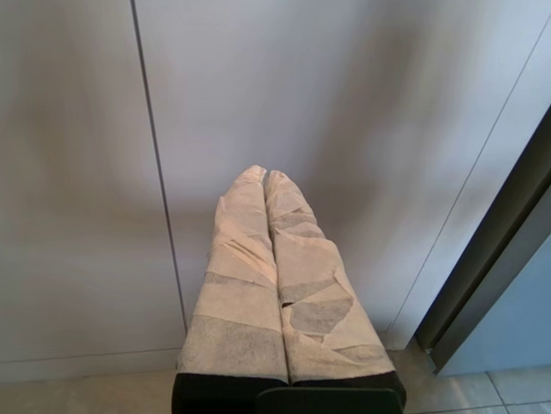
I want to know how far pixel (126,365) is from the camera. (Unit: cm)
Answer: 90.0 cm from the camera.
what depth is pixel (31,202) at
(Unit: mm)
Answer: Looks like 525 mm.
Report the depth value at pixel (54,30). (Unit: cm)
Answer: Pixel (54,30) sits about 38.6 cm away.
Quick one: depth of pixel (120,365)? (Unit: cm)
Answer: About 89.4 cm.
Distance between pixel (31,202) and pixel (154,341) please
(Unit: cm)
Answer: Around 43.5 cm.
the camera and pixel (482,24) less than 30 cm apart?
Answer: No
